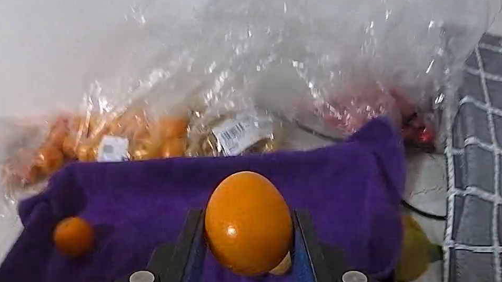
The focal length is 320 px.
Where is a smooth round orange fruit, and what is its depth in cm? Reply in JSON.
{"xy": [248, 218], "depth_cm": 10.5}
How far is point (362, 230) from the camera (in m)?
0.221
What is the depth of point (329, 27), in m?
0.279
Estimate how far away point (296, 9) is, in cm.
29.8
